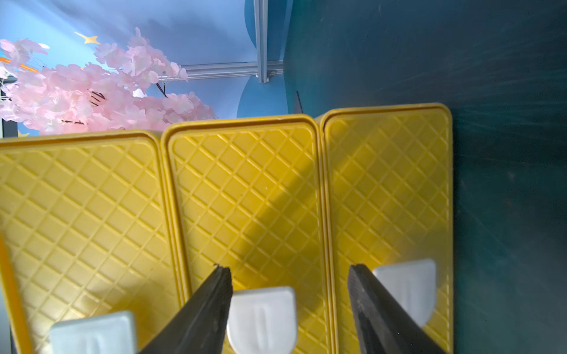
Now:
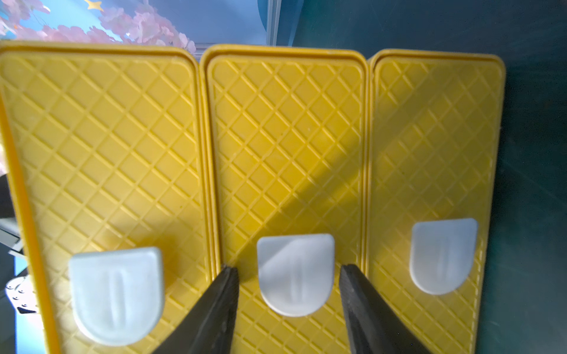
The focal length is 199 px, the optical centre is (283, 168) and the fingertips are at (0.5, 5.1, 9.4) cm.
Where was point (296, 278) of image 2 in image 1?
[262, 329]
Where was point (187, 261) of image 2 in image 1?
[161, 318]
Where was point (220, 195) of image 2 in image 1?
[188, 255]
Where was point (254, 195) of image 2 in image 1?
[220, 251]
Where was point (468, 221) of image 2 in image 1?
[426, 262]
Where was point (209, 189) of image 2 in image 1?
[177, 251]
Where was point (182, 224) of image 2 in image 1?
[154, 285]
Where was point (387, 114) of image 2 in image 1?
[340, 166]
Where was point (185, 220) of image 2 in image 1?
[157, 281]
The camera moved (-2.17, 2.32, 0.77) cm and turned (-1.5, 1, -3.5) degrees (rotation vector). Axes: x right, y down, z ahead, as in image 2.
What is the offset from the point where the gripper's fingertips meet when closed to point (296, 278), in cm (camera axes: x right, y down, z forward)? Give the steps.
Same point in image 1: (262, 329)
Lens distortion: small
Without the rotation = (262, 329) rotated by (1.5, -1, 3.5) degrees = (249, 319)
Parallax in x = 249 − 296 = -47 px
Pixels from centre = 249 − 283 = -34 px
Depth = (focal length × move right − pixels from centre × move ahead) ÷ parallax = (199 × (-2.17) − (-34) × 0.77) ÷ (-47) = (-431.83 − (-26.18)) ÷ (-47) = -405.65 ÷ (-47) = 8.6 cm
Right of the camera ≈ 0.6 cm
Down from the camera ≈ 4.5 cm
Offset = (right, down, depth) − fingertips = (0.6, 4.5, 8.6) − (0.5, 5.1, 9.4) = (0.1, -0.6, -0.8) cm
Is that point where the fingertips would close? yes
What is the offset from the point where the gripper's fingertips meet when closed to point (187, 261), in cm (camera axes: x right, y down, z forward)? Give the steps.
Same point in image 1: (161, 318)
Lens distortion: small, but non-square pixels can throw off triangulation
Estimated depth ≈ 9.0 cm
Right of the camera ≈ -4.3 cm
Down from the camera ≈ 3.9 cm
Offset = (right, down, depth) − fingertips = (-4.3, 3.9, 9.0) − (0.5, 5.1, 9.4) = (-4.8, -1.2, -0.4) cm
Is that point where the fingertips would close? maybe
